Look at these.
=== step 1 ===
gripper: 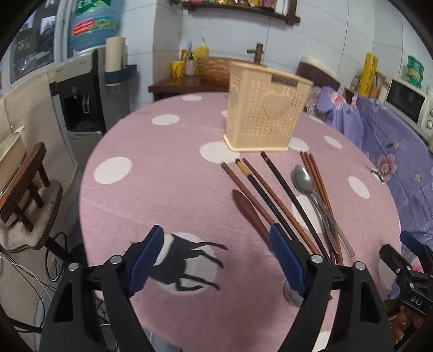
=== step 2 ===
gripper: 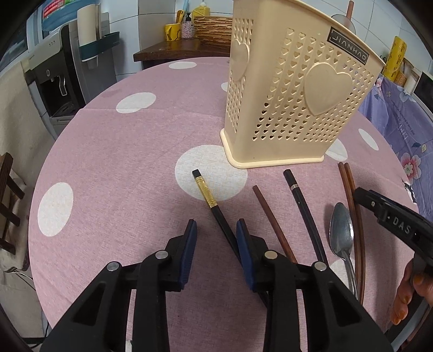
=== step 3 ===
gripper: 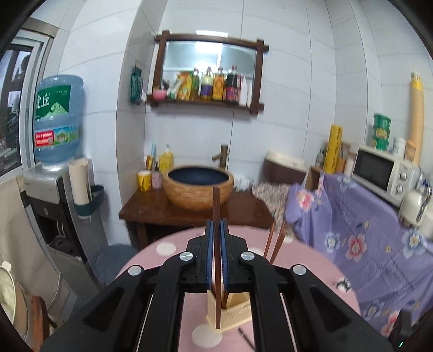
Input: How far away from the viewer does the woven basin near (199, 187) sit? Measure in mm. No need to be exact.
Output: about 744 millimeters
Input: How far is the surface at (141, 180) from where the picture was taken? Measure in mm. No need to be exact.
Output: about 946 millimeters
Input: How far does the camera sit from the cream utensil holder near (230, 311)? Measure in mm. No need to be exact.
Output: about 225 millimeters
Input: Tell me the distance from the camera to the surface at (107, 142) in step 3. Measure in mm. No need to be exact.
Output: about 646 millimeters
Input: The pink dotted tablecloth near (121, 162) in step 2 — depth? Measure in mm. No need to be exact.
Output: about 159 millimeters
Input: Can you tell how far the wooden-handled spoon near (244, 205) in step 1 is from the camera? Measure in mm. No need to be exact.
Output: about 208 millimeters
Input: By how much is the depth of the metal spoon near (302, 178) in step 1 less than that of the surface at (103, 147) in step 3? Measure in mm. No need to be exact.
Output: 408 millimeters
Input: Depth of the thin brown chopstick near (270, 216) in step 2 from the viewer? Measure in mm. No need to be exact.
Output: about 137 millimeters
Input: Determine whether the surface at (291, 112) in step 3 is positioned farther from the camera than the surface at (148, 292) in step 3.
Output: yes
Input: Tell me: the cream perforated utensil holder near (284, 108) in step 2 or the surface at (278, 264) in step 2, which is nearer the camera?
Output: the surface at (278, 264) in step 2
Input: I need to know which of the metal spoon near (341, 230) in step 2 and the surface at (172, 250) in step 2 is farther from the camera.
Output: the metal spoon near (341, 230) in step 2
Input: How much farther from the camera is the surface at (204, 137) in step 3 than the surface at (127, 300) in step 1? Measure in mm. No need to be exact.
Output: 1039 millimeters
